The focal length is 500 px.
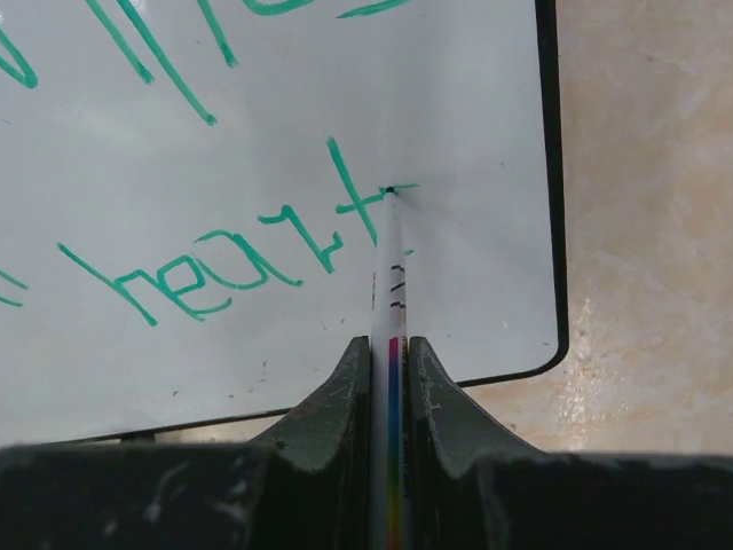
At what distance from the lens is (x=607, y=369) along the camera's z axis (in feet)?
0.940

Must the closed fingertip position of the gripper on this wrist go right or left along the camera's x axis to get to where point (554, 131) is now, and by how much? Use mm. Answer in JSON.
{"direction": "right", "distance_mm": 54}

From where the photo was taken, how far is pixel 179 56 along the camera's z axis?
15.3 cm

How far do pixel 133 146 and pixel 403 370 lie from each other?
0.126 metres

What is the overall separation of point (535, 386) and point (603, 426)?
0.047 m

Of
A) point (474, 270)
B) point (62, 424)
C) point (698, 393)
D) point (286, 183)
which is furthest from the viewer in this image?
point (62, 424)

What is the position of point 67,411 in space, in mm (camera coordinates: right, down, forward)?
(-178, 82, 309)

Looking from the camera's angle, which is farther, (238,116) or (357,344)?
(238,116)

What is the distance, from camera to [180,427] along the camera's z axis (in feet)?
1.043

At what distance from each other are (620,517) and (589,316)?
11.18 inches

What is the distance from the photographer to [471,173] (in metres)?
0.176

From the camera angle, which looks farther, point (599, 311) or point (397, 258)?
point (599, 311)

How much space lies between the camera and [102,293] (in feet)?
0.759

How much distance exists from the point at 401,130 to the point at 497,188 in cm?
4.2

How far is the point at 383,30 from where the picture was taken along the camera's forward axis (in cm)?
14.3

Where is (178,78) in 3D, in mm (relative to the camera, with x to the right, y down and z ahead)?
(-58, -61, 158)

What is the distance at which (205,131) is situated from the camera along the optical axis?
0.170 m

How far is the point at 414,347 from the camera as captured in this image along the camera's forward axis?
0.406 feet

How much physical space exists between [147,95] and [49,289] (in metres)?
0.117

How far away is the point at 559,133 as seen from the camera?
161 mm

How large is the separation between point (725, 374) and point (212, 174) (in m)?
0.296

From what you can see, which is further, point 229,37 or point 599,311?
point 599,311

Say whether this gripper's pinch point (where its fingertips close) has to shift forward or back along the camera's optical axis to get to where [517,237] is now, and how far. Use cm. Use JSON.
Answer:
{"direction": "forward", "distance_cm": 4.7}

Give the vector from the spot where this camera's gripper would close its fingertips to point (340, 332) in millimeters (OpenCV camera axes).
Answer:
(-21, 7, 97)

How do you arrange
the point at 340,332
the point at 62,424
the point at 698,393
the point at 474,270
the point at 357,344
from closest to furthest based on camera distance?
the point at 357,344
the point at 474,270
the point at 340,332
the point at 698,393
the point at 62,424

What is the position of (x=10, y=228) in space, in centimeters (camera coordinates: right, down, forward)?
(-13.9, -1.8, 20.5)

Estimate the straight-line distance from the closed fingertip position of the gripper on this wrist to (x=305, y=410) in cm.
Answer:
6.3
